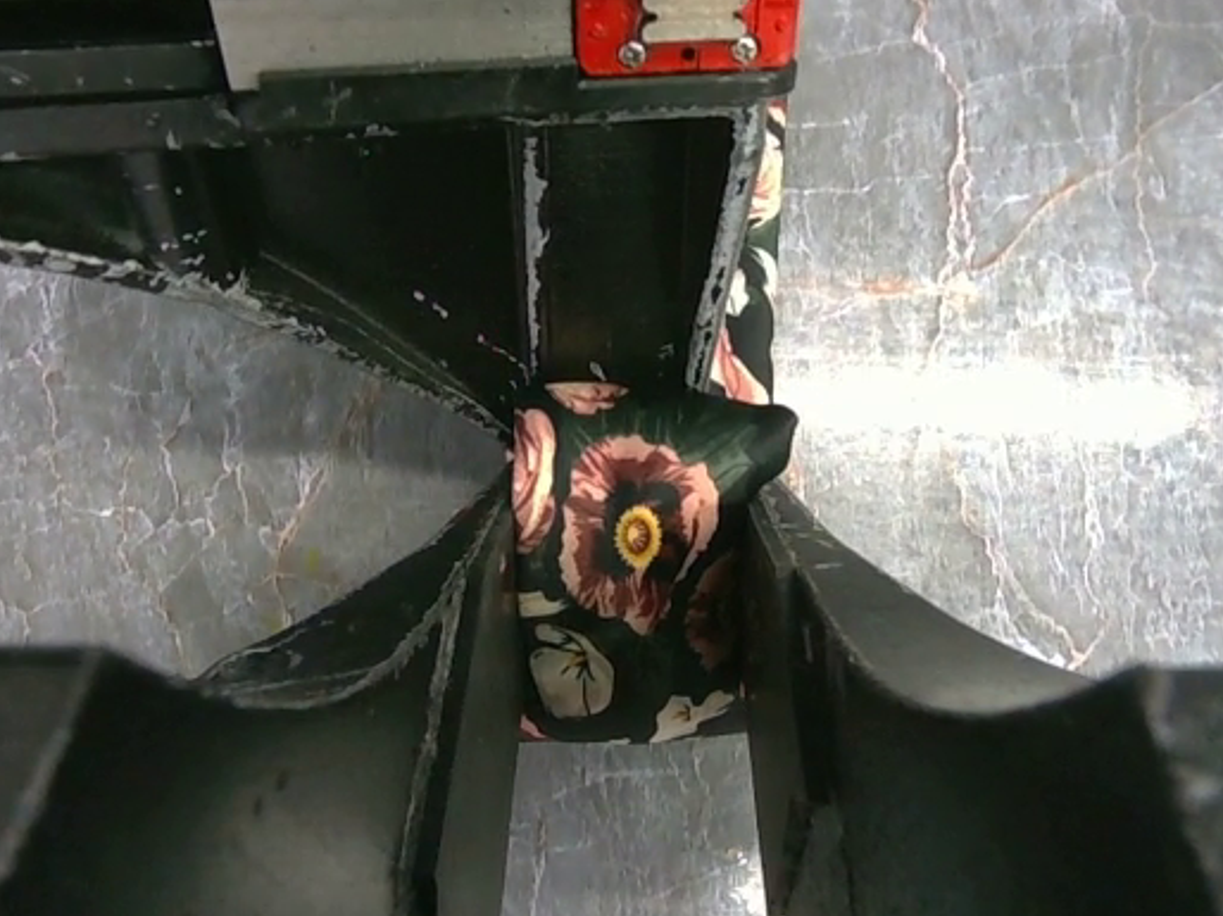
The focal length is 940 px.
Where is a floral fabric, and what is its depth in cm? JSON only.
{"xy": [629, 486], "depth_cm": 12.3}
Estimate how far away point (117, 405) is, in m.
0.168
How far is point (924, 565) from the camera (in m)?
0.164
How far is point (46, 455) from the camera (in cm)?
16.6
